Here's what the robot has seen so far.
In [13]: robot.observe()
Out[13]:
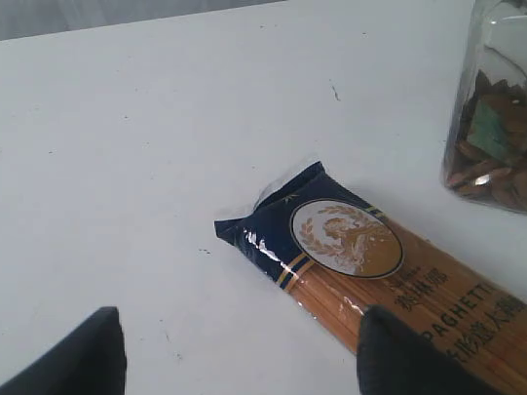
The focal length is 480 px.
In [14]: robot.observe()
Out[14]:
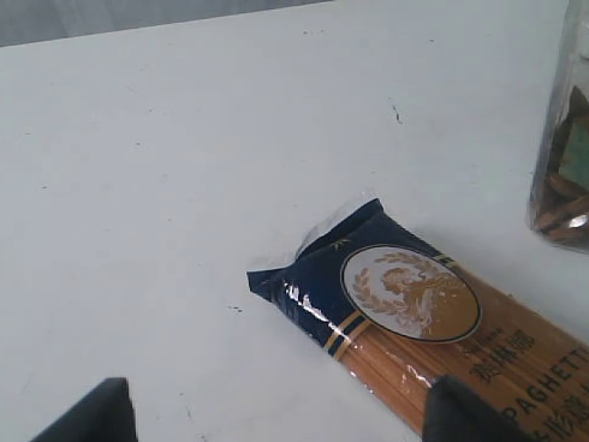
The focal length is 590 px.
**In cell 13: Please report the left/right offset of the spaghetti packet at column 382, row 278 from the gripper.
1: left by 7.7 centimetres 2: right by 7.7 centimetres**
2: right by 7.7 centimetres

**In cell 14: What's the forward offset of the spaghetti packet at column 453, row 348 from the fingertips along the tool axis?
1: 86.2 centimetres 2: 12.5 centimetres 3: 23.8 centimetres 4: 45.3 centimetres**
2: 12.5 centimetres

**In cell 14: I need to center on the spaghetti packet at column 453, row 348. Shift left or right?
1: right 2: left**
1: right

